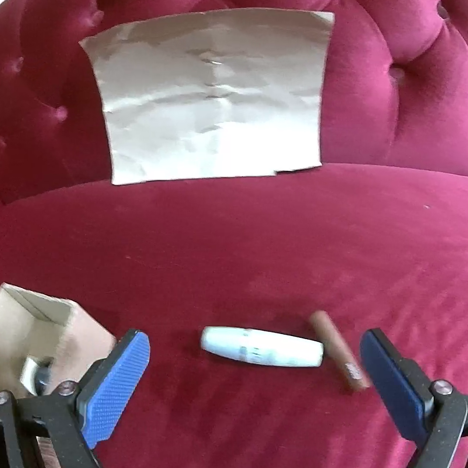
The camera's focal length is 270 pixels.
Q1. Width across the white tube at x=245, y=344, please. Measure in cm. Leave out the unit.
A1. 2.6

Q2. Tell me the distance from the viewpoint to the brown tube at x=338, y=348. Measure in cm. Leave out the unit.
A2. 19.2

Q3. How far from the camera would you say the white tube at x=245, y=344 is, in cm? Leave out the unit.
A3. 19.1

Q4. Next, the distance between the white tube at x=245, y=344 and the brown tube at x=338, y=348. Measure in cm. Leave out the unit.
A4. 7.1

